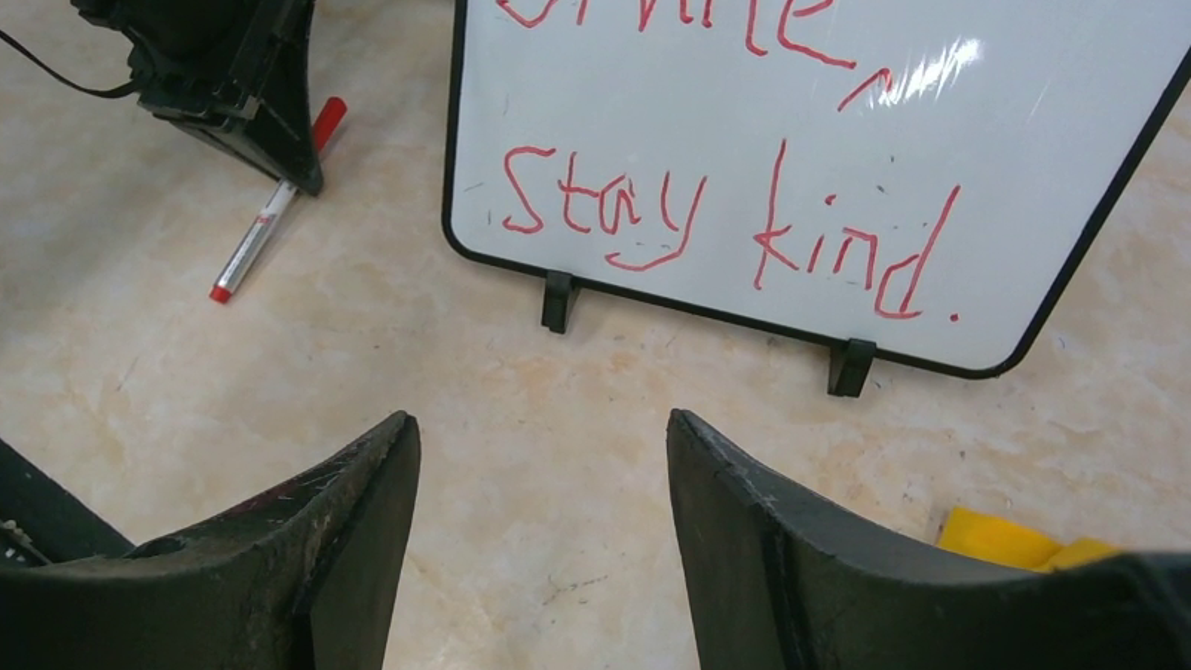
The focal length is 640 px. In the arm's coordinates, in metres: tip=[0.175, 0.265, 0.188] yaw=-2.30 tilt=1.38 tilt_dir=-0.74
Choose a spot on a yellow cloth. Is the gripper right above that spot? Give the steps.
Yellow cloth: at (983, 537)
Going straight down, the gripper lands at: (545, 561)
Offset right in the picture ≈ 0.196 m
Offset up in the picture ≈ 0.004 m
Picture right, in the arm's axes = (cos(yaw), sin(yaw)) = (cos(-2.30), sin(-2.30)) = (-0.666, -0.746)
Picture up, in the arm's axes = (-sin(yaw), cos(yaw)) = (0.746, -0.666)
Move = offset right × picture right + offset up × picture up = 0.196 × (-0.666, -0.746) + 0.004 × (0.746, -0.666) = (-0.128, -0.149) m
New position = tip + move = (0.175, 0.265) + (-0.128, -0.149) = (0.047, 0.116) m
Distance to move = √((-0.128)² + (-0.149)²) = 0.196 m
Lined up (within 0.02 m)? 0.196 ≥ 0.02, so no
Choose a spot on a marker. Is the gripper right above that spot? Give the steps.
Marker: at (257, 236)
Going straight down, the gripper lands at: (545, 561)
Offset right in the picture ≈ -0.168 m
Offset up in the picture ≈ 0.176 m
Picture right, in the arm's axes = (cos(yaw), sin(yaw)) = (cos(-2.30), sin(-2.30)) = (-0.666, -0.746)
Picture up, in the arm's axes = (-sin(yaw), cos(yaw)) = (0.746, -0.666)
Move = offset right × picture right + offset up × picture up = -0.168 × (-0.666, -0.746) + 0.176 × (0.746, -0.666) = (0.243, 0.008) m
New position = tip + move = (0.175, 0.265) + (0.243, 0.008) = (0.418, 0.273) m
Distance to move = √(0.243² + 0.008²) = 0.243 m
Lined up (within 0.02 m)? 0.243 ≥ 0.02, so no
